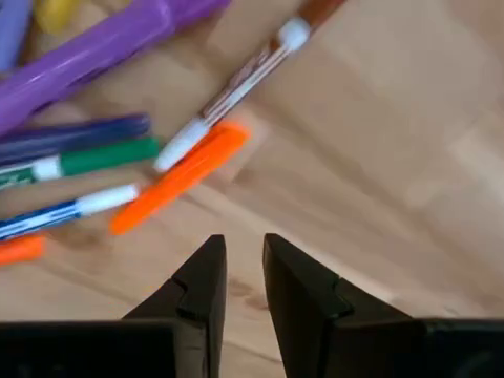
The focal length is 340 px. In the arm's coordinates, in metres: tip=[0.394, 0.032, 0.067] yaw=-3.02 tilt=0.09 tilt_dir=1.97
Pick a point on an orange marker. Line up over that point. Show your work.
Orange marker: pixel (212, 152)
Where the gripper would land: (229, 163)
Error right in the image ~ -0.009 m
Error up in the image ~ 0.008 m
Image right, in the arm's axes = (cos(yaw), sin(yaw)) = (cos(-3.02), sin(-3.02)) = (-0.993, -0.121)
Image up, in the arm's axes = (-sin(yaw), cos(yaw)) = (0.121, -0.993)
Move = error right * image right + error up * image up = -0.009 * (-0.993, -0.121) + 0.008 * (0.121, -0.993) = (0.010, -0.007) m
Goal = tip + move = (0.394, 0.032) + (0.010, -0.007) = (0.404, 0.025) m
Length of the move = sqrt(0.010**2 + (-0.007)**2) = 0.012 m
Lined up already (within 0.02 m)? 0.012 < 0.02, so yes
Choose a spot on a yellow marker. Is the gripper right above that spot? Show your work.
Yellow marker: pixel (54, 22)
Where the gripper would land: (229, 163)
Error right in the image ~ -0.073 m
Error up in the image ~ 0.066 m
Image right, in the arm's axes = (cos(yaw), sin(yaw)) = (cos(-3.02), sin(-3.02)) = (-0.993, -0.121)
Image up, in the arm's axes = (-sin(yaw), cos(yaw)) = (0.121, -0.993)
Move = error right * image right + error up * image up = -0.073 * (-0.993, -0.121) + 0.066 * (0.121, -0.993) = (0.080, -0.057) m
Goal = tip + move = (0.394, 0.032) + (0.080, -0.057) = (0.474, -0.025) m
Length of the move = sqrt(0.080**2 + (-0.057)**2) = 0.098 m
Lined up (within 0.02 m)? 0.098 >= 0.02, so no
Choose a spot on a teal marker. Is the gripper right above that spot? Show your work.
Teal marker: pixel (67, 164)
Where the gripper would land: (229, 163)
Error right in the image ~ -0.078 m
Error up in the image ~ 0.004 m
Image right, in the arm's axes = (cos(yaw), sin(yaw)) = (cos(-3.02), sin(-3.02)) = (-0.993, -0.121)
Image up, in the arm's axes = (-sin(yaw), cos(yaw)) = (0.121, -0.993)
Move = error right * image right + error up * image up = -0.078 * (-0.993, -0.121) + 0.004 * (0.121, -0.993) = (0.078, 0.005) m
Goal = tip + move = (0.394, 0.032) + (0.078, 0.005) = (0.472, 0.037) m
Length of the move = sqrt(0.078**2 + 0.005**2) = 0.078 m
Lined up (within 0.02 m)? 0.078 >= 0.02, so no
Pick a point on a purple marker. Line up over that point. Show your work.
Purple marker: pixel (51, 78)
Where the gripper would land: (229, 163)
Error right in the image ~ -0.075 m
Error up in the image ~ 0.045 m
Image right, in the arm's axes = (cos(yaw), sin(yaw)) = (cos(-3.02), sin(-3.02)) = (-0.993, -0.121)
Image up, in the arm's axes = (-sin(yaw), cos(yaw)) = (0.121, -0.993)
Move = error right * image right + error up * image up = -0.075 * (-0.993, -0.121) + 0.045 * (0.121, -0.993) = (0.080, -0.036) m
Goal = tip + move = (0.394, 0.032) + (0.080, -0.036) = (0.474, -0.004) m
Length of the move = sqrt(0.080**2 + (-0.036)**2) = 0.088 m
Lined up already (within 0.02 m)? 0.088 >= 0.02, so no
